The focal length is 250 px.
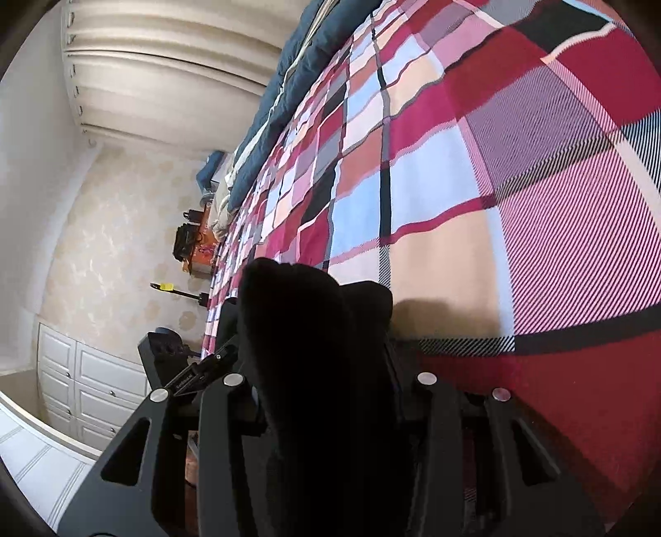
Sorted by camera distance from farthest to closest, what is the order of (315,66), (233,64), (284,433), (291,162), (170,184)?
(170,184) > (233,64) > (315,66) > (291,162) > (284,433)

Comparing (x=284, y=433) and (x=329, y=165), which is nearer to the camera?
(x=284, y=433)

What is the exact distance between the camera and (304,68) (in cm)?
51.4

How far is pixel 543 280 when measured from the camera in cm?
6.4

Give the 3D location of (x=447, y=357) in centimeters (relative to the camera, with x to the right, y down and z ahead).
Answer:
(4.7, 3.7, 9.1)

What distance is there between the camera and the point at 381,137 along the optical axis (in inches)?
7.43

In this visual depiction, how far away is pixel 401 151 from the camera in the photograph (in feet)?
0.524

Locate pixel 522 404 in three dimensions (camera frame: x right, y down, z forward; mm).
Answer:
(63, 46, 56)

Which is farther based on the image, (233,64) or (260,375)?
(233,64)

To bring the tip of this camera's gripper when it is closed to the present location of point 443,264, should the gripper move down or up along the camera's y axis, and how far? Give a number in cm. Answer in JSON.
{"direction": "up", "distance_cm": 3.7}

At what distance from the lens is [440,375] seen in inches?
3.56

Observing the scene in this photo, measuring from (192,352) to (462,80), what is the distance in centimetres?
231.2

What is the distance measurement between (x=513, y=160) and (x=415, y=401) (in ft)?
0.340

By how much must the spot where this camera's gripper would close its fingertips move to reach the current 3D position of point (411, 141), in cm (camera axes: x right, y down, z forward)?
(5.3, -12.1, 2.3)

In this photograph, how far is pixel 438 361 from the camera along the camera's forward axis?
94 millimetres

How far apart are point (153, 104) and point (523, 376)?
2.176m

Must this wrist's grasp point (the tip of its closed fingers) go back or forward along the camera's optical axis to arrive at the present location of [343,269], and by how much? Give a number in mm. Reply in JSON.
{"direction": "forward", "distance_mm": 53}

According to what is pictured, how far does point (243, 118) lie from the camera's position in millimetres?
1480

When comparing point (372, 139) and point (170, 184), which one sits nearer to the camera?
point (372, 139)

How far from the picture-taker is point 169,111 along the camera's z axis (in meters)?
1.336

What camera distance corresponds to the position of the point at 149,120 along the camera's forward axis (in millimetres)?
1389

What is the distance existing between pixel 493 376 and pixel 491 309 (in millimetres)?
25

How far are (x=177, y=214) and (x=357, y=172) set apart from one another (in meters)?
2.374

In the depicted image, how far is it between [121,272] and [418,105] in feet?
8.035

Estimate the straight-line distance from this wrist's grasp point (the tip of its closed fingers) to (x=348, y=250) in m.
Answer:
0.073

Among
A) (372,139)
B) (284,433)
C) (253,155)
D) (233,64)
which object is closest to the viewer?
(284,433)

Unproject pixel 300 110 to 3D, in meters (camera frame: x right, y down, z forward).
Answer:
(-0.077, -0.391, 0.549)
